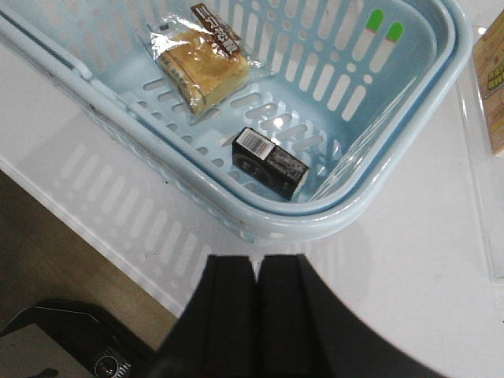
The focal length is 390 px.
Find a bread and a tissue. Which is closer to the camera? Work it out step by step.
Bread: at (203, 64), depth ≈ 39.9 cm
Tissue: at (269, 163), depth ≈ 35.3 cm
Depths: 35.3 < 39.9
Answer: tissue
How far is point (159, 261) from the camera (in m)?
0.373
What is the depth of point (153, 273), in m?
0.368
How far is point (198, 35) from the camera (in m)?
0.403
